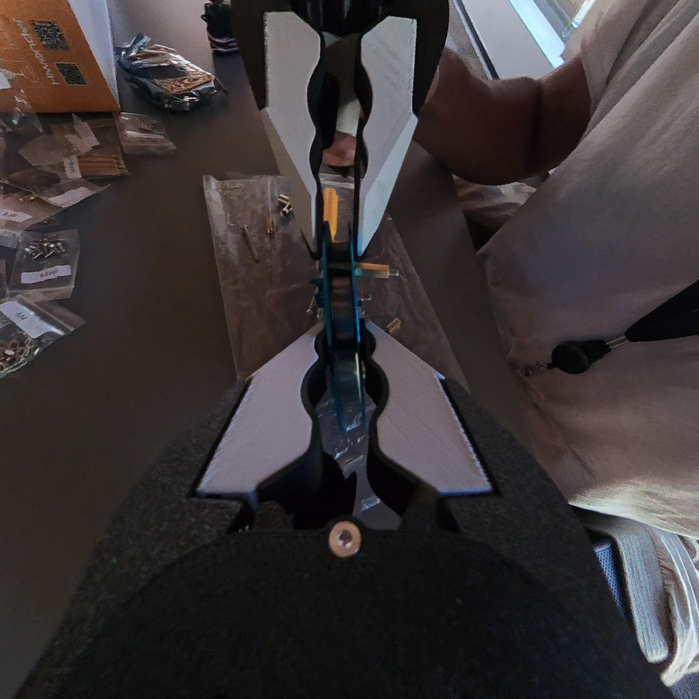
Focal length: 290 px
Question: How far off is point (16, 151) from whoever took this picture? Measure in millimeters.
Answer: That's 248 millimeters.

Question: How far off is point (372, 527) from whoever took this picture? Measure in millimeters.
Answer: That's 191 millimeters.

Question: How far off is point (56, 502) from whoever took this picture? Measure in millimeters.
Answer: That's 164 millimeters.

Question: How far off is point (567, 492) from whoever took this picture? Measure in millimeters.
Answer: That's 281 millimeters.

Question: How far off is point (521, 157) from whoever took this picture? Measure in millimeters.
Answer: That's 328 millimeters.

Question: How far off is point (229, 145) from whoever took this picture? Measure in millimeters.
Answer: That's 306 millimeters.

